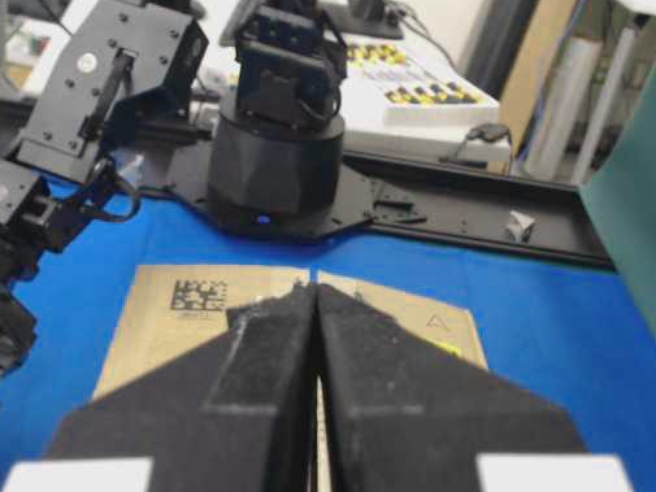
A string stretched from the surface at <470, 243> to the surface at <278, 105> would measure twenty-five centimetres.
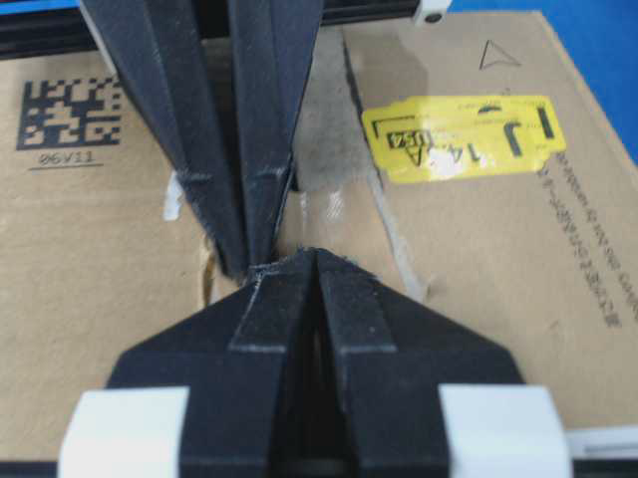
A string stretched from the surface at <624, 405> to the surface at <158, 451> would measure twelve centimetres.
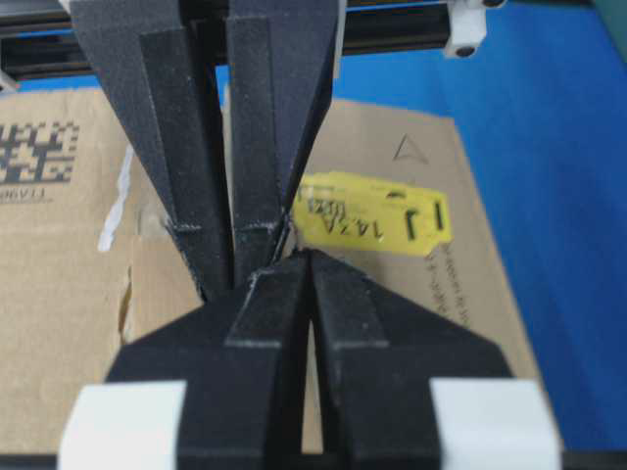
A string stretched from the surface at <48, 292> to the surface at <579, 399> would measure twenty-six centimetres.
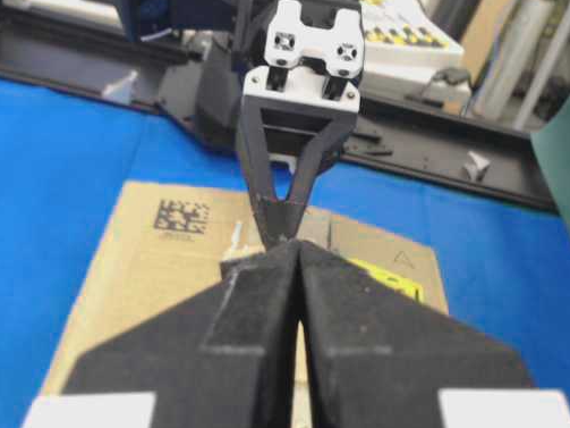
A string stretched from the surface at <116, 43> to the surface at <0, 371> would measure fifty-two centimetres.
